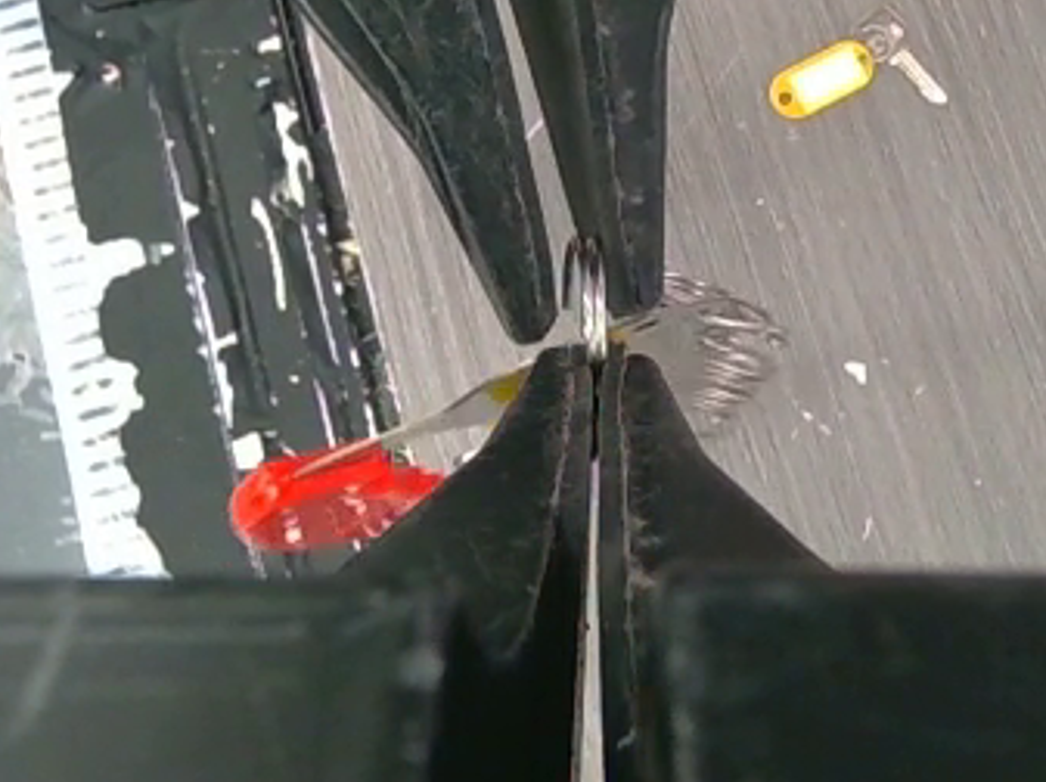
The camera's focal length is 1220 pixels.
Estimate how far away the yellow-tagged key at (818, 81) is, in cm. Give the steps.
Real size ≈ 4.8 cm
Endpoints: (774, 106), (869, 55)
Apparent size = √((869 - 774)² + (106 - 55)²) = 108 px
Depth = focal length × real size / apparent size = 1220 × 4.8 / 108 = 54.2 cm
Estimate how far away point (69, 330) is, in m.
0.51
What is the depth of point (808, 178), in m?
0.53
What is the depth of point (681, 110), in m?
0.54
